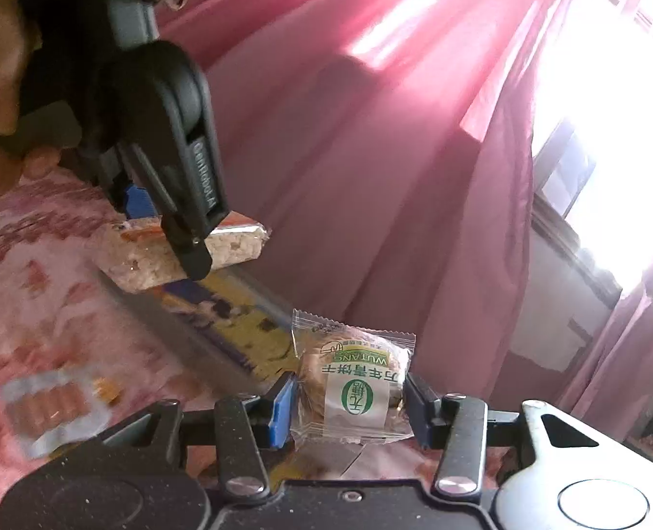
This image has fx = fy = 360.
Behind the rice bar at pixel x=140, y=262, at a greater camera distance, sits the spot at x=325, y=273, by 0.543 metres.
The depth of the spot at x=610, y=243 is 0.742 metres.
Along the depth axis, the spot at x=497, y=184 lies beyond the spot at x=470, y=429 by 0.477 metres.
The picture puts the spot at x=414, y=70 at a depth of 0.642 metres.
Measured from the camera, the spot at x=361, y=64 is 0.722 metres away.
